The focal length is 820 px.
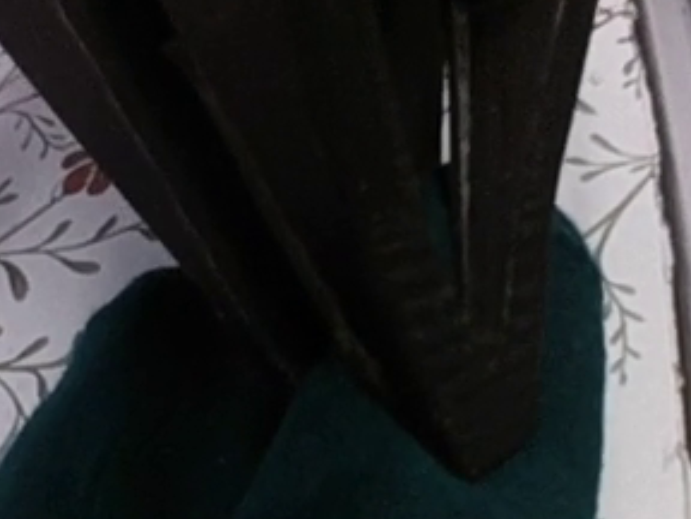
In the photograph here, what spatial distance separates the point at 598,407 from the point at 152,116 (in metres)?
0.068

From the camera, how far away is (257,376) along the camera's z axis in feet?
0.399

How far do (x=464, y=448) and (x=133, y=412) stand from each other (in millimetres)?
53

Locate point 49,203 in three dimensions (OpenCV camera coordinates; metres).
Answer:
(-0.064, -0.013, 0.169)

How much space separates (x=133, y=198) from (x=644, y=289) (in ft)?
0.302

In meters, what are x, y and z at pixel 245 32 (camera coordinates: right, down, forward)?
(-0.009, -0.020, 0.070)

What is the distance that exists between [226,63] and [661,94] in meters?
0.129

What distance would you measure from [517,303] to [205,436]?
0.167ft

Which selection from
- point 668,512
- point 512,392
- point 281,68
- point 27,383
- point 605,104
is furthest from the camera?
point 605,104

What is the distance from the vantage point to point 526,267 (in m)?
0.094

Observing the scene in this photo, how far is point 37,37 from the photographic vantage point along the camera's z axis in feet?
0.302

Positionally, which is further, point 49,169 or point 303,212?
point 49,169

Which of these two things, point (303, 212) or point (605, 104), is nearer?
point (303, 212)

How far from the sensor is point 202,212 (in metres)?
0.093

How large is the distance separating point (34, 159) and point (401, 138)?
0.127 m

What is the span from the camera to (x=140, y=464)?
0.363 ft

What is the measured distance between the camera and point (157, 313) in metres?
0.127

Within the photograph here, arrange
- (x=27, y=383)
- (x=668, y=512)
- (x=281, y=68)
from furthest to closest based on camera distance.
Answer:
(x=27, y=383) → (x=668, y=512) → (x=281, y=68)

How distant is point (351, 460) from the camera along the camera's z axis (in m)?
0.083

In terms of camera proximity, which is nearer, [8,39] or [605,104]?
[8,39]

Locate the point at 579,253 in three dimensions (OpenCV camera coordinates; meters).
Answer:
(0.034, -0.001, 0.116)

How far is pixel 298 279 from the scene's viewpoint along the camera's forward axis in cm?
9.7

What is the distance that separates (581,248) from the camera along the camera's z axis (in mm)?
117
